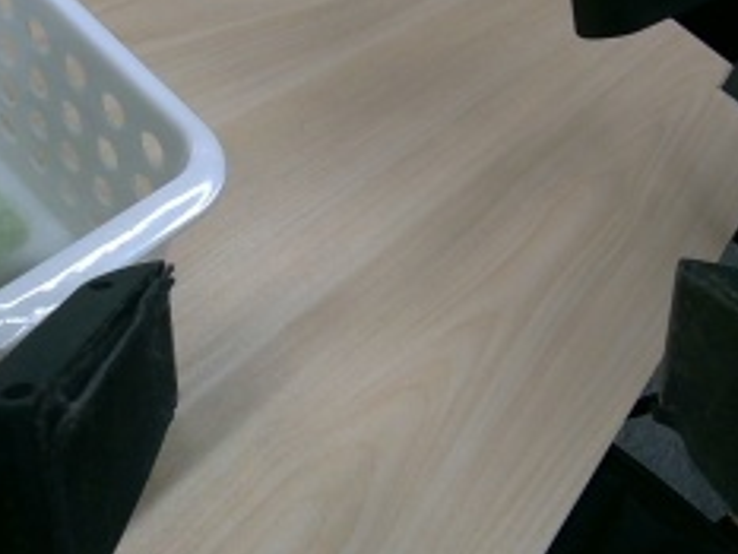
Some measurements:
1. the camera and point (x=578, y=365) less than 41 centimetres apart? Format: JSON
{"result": true}
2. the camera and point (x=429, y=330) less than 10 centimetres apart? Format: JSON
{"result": false}
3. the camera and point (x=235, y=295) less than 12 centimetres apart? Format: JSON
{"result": false}
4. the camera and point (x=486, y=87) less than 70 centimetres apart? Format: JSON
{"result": true}
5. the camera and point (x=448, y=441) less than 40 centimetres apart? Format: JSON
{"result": true}
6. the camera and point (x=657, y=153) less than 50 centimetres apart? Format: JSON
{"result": true}
